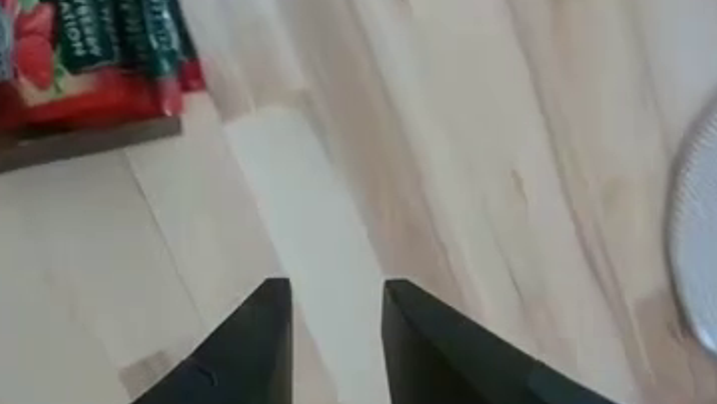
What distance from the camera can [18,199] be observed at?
25.0cm

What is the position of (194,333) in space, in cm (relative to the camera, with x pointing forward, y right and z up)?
(28.8, -7.5, -5.9)

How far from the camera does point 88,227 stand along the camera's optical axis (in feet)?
0.863

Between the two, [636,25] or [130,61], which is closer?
[130,61]

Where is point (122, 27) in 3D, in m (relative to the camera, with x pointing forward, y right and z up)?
(0.204, -0.078, 0.057)

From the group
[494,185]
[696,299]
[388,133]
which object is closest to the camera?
[388,133]

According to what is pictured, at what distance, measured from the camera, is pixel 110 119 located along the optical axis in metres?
0.211

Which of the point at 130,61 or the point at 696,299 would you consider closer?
the point at 130,61

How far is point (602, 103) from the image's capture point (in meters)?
0.361

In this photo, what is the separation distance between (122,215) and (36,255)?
39 millimetres

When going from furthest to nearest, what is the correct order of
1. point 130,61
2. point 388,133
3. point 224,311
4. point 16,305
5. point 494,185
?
point 494,185, point 388,133, point 224,311, point 16,305, point 130,61

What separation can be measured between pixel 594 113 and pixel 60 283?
0.918 ft

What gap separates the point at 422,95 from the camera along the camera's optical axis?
1.043 ft

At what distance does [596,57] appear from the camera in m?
0.355

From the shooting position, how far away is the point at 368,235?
316mm

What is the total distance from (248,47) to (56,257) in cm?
12.2

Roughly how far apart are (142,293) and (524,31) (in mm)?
225

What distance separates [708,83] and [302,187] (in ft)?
0.804

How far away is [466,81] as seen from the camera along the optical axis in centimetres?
32.7

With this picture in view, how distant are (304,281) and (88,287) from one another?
98 mm

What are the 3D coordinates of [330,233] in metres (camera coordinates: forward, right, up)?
(0.308, -0.014, -0.015)

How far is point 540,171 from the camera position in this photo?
35.1cm

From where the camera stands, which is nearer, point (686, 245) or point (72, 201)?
point (72, 201)
